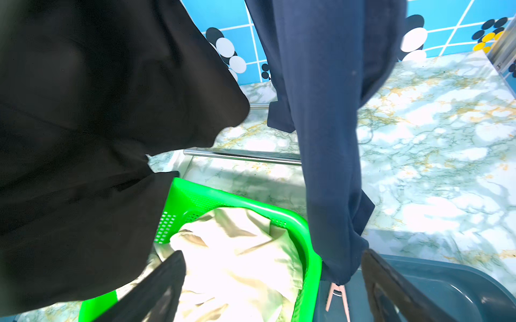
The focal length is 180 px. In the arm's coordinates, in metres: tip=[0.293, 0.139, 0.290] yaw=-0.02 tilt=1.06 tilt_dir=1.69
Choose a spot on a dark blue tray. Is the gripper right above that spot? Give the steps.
Dark blue tray: at (461, 289)
Spot straight below the gripper: (303, 276)
Error right in the image ≈ 0.220 m
Error up in the image ≈ -0.013 m
Image right, in the arm's axes = (cos(yaw), sin(yaw)) = (cos(-0.02), sin(-0.02)) = (1.000, -0.020)
Image up, in the arm's axes = (-sin(yaw), cos(yaw)) = (0.020, 1.000)
Move = error right × image right + error up × image up = 0.220 × (1.000, -0.020) + (-0.013) × (0.020, 1.000) = (0.220, -0.017) m
Target = tip + move = (0.293, 0.139) + (0.220, -0.017) = (0.513, 0.122) m
Distance to move = √(0.220² + (-0.017)²) = 0.221 m
Lined up (within 0.02 m)? 0.221 ≥ 0.02, so no
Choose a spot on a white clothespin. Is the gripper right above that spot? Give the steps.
White clothespin: at (343, 291)
Spot straight below the gripper: (303, 276)
Error right in the image ≈ 0.057 m
Error up in the image ≈ -0.017 m
Image right, in the arm's axes = (cos(yaw), sin(yaw)) = (cos(-0.02), sin(-0.02)) = (1.000, -0.020)
Image up, in the arm's axes = (-sin(yaw), cos(yaw)) = (0.020, 1.000)
Move = error right × image right + error up × image up = 0.057 × (1.000, -0.020) + (-0.017) × (0.020, 1.000) = (0.057, -0.018) m
Target = tip + move = (0.293, 0.139) + (0.057, -0.018) = (0.350, 0.121) m
Distance to move = √(0.057² + (-0.018)²) = 0.060 m
Lined up (within 0.02 m)? 0.060 ≥ 0.02, so no
